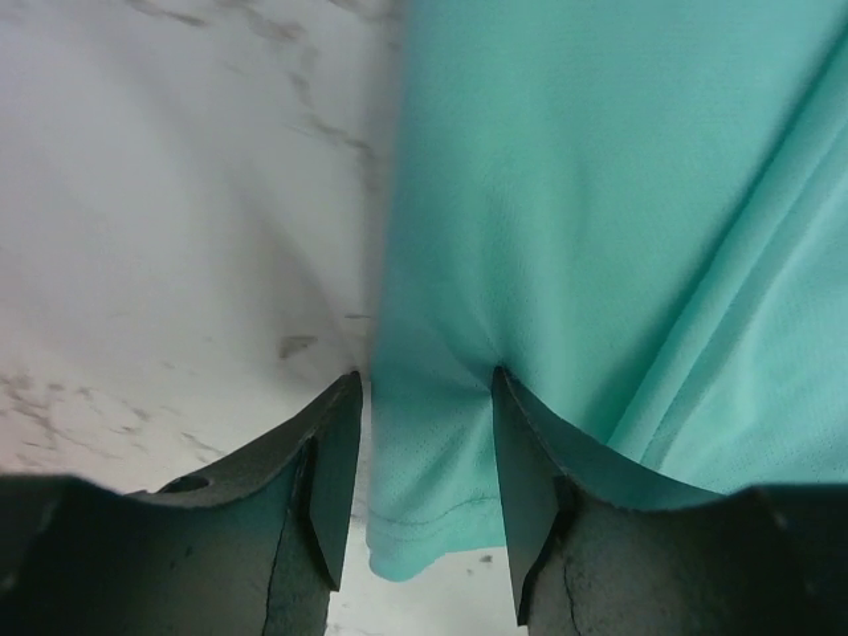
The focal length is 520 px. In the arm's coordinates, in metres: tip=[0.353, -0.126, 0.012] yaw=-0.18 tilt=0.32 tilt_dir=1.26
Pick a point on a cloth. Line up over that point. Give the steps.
Cloth: pixel (619, 221)
Where the gripper would land: (425, 376)
Offset right in the picture ≈ 0.050 m
Offset up in the picture ≈ 0.046 m
Picture right, in the arm's axes = (cos(yaw), sin(yaw)) = (cos(-0.18), sin(-0.18)) = (0.984, -0.179)
Picture up, in the arm's axes = (-sin(yaw), cos(yaw)) = (0.179, 0.984)
Move = offset right * picture right + offset up * picture up = 0.050 * (0.984, -0.179) + 0.046 * (0.179, 0.984) = (0.057, 0.036) m
Goal = tip + move = (0.353, -0.126) + (0.057, 0.036) = (0.410, -0.090) m
Distance to move = sqrt(0.057^2 + 0.036^2) = 0.067 m
Lined up to begin with (within 0.02 m)? 0.067 >= 0.02, so no
